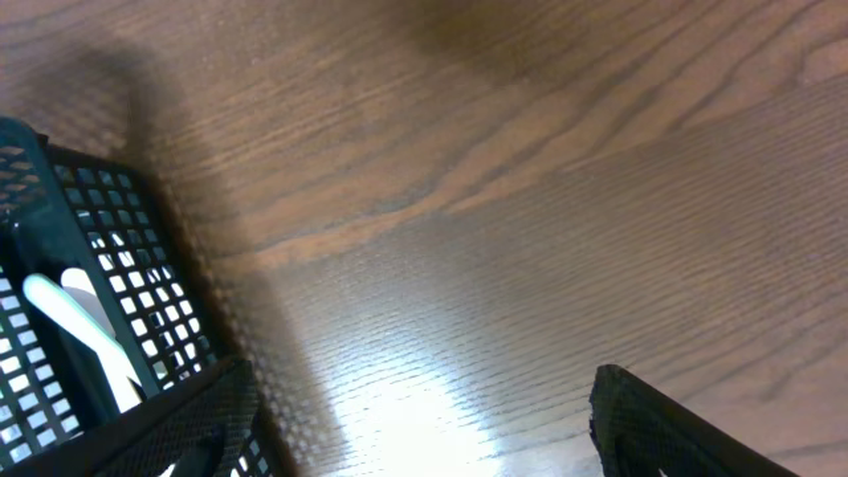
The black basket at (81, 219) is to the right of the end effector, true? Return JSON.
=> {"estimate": false}
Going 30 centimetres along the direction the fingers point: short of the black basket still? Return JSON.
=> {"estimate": false}
